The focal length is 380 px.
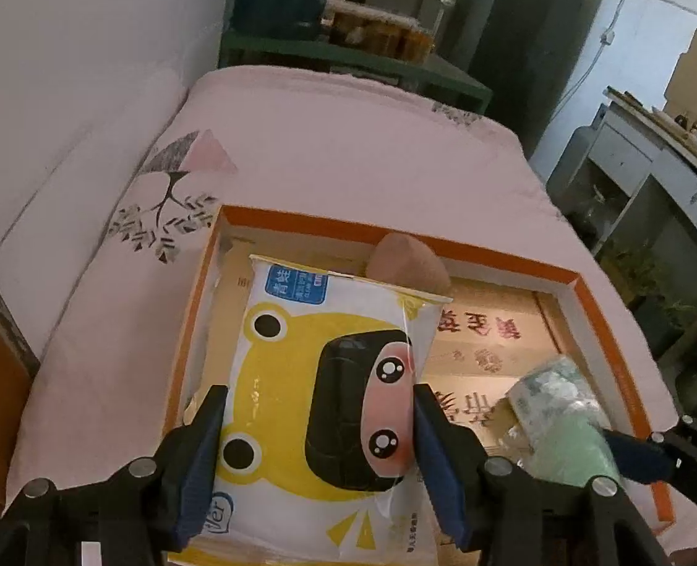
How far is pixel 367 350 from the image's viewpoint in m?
0.12

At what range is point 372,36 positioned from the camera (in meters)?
0.92

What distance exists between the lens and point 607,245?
1218 mm

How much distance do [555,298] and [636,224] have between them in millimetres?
1280

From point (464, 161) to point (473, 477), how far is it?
0.47 metres

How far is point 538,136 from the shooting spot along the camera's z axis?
7.270 feet

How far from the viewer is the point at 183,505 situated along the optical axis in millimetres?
64

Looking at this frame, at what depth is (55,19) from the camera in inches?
4.58

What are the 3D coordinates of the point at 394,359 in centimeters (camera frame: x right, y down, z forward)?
(1.5, 2.5, 12.0)

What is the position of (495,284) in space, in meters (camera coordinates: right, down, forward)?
(0.119, 0.001, 0.292)

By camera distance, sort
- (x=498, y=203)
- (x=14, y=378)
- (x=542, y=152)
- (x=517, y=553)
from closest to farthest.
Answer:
(x=517, y=553)
(x=14, y=378)
(x=498, y=203)
(x=542, y=152)

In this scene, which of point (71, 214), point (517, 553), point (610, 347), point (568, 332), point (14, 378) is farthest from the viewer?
point (568, 332)

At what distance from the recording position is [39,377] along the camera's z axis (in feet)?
0.48

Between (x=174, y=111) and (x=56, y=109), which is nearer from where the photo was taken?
(x=56, y=109)

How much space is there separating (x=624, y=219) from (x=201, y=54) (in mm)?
1444

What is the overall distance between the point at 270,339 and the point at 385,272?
0.13 metres

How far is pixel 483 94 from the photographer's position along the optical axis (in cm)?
102.3

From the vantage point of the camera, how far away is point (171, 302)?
0.671 ft

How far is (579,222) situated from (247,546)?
1.76m

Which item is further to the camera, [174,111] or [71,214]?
[174,111]

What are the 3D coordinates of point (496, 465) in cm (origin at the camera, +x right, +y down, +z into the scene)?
(3.5, 4.2, 7.6)

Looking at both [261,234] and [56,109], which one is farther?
[261,234]

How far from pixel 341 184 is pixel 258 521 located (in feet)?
1.00
